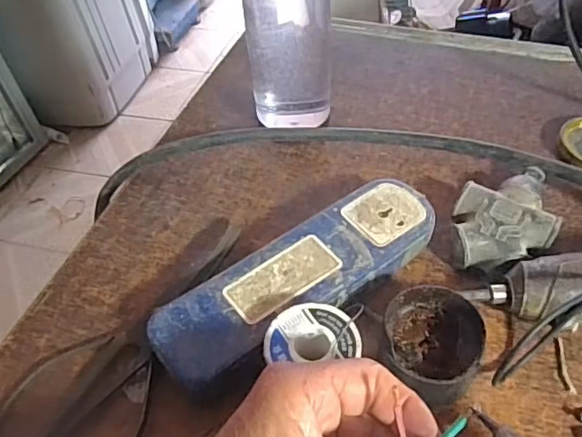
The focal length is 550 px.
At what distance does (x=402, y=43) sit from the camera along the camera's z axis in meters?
0.576

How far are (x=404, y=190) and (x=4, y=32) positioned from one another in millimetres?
1475

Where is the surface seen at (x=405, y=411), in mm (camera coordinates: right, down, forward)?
(51, 86, 244)

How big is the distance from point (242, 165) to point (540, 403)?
280mm

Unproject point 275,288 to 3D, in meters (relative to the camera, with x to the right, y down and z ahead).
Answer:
(-0.010, 0.044, 0.342)

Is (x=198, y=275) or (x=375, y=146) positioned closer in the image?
(x=198, y=275)

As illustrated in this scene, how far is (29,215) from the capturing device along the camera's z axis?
5.045ft

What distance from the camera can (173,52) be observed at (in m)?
2.075

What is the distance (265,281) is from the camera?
1.131 ft

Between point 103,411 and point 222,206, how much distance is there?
0.172 m

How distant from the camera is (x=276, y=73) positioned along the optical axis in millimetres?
417

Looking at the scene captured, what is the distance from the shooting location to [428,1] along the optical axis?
1818mm

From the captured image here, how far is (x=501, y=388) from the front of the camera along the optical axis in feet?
1.065

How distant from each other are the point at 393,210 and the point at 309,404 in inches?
7.02

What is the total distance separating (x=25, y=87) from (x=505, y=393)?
1.623m

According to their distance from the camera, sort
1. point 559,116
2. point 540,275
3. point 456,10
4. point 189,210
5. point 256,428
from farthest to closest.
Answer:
point 456,10 → point 559,116 → point 189,210 → point 540,275 → point 256,428

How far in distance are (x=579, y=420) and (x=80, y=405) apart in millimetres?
290

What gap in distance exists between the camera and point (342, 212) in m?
0.378

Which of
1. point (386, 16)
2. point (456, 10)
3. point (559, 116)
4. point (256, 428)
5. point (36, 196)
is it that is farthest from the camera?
point (456, 10)

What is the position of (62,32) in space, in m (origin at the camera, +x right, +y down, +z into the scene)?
(-0.652, -0.532, 1.572)

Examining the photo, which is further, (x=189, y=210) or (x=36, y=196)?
(x=36, y=196)

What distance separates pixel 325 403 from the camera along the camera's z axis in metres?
0.238
